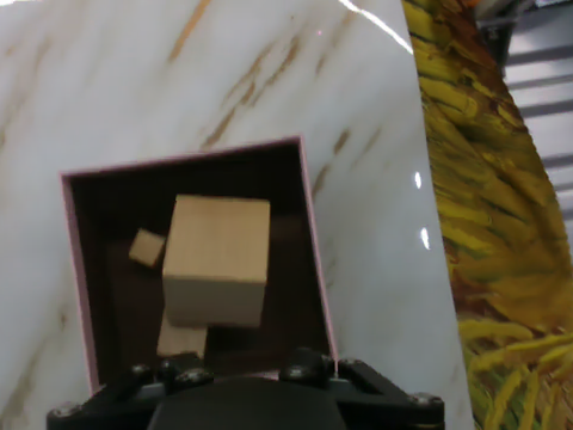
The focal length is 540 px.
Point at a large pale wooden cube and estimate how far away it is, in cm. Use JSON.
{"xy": [216, 259], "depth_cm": 31.0}
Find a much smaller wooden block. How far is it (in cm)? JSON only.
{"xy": [147, 246], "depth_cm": 36.3}
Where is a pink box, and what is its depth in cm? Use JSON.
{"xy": [314, 257], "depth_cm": 33.5}
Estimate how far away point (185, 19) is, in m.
0.389
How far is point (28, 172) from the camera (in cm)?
38.5
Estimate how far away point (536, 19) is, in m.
0.396
